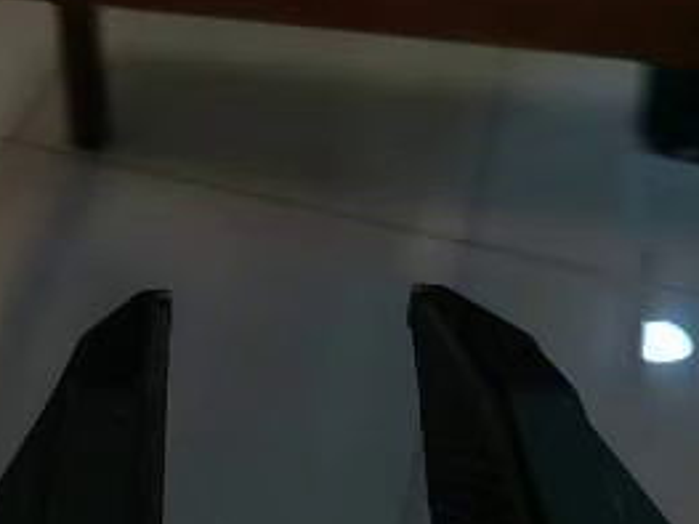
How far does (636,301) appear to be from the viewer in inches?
45.21

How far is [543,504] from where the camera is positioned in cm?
7.8

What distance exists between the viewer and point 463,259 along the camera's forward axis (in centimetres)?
116.4

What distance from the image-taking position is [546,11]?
372 millimetres

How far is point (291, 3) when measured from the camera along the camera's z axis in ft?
1.24

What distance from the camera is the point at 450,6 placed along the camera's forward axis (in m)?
0.38
